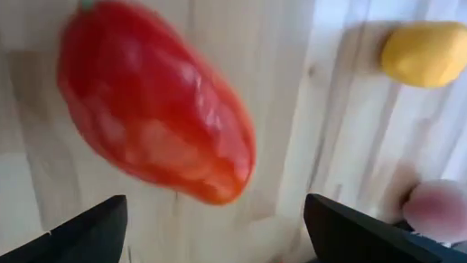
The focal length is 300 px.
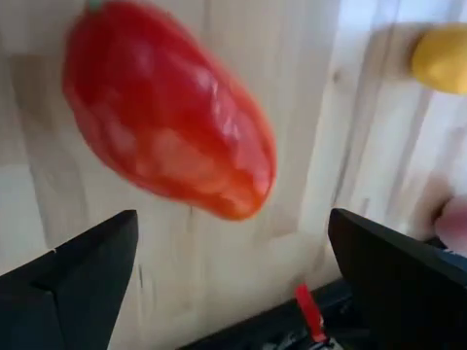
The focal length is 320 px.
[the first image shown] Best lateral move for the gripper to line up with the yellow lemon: right.
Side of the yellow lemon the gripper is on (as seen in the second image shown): left
